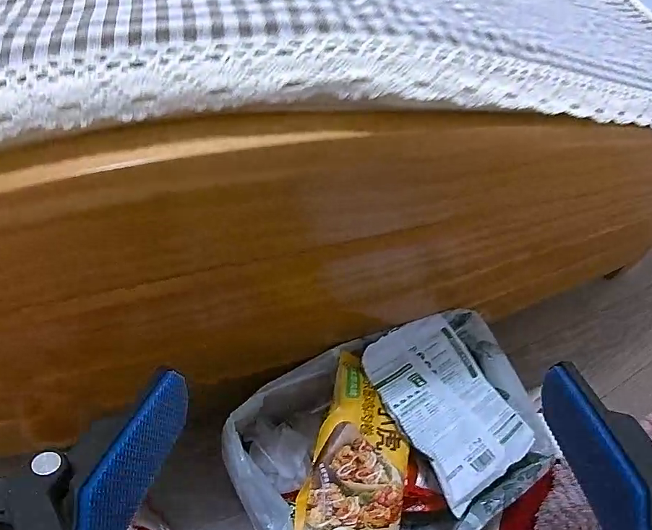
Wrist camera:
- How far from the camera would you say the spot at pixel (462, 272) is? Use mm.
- 378 millimetres.
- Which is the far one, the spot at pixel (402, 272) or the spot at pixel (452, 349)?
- The spot at pixel (452, 349).
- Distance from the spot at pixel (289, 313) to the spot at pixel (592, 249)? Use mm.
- 442 millimetres.
